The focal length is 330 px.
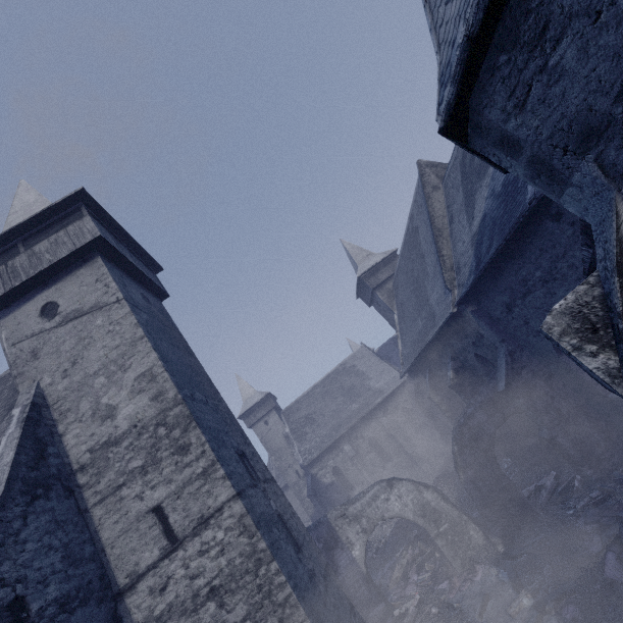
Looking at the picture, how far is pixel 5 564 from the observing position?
4.54 m

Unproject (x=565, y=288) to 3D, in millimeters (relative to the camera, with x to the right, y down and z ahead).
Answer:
(6896, -644, 8979)

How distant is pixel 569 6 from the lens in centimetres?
211

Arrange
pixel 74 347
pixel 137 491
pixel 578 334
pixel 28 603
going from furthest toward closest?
pixel 74 347 > pixel 137 491 > pixel 28 603 > pixel 578 334

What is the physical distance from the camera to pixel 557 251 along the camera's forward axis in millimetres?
8453

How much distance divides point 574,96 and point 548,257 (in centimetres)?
780

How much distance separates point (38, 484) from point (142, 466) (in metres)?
1.66

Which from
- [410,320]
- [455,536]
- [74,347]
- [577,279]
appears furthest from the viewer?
[410,320]

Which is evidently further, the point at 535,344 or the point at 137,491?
the point at 535,344

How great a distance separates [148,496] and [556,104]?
8196mm

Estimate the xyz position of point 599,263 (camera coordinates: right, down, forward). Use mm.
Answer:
(2353, -394, 2707)

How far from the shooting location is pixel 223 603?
564 cm

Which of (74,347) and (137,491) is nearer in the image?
(137,491)

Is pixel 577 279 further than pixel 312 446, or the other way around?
pixel 312 446

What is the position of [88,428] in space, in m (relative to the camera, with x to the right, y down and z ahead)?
(-4.80, 2.51, 6.97)

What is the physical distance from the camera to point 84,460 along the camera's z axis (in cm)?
674

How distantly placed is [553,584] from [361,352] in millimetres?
30049

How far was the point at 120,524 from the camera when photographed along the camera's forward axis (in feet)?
20.4

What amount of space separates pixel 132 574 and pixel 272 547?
256cm

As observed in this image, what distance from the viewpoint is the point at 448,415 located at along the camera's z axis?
19585 mm

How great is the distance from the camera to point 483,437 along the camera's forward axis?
40.9 ft

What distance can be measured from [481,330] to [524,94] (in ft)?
38.9

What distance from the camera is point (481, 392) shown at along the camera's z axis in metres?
13.1
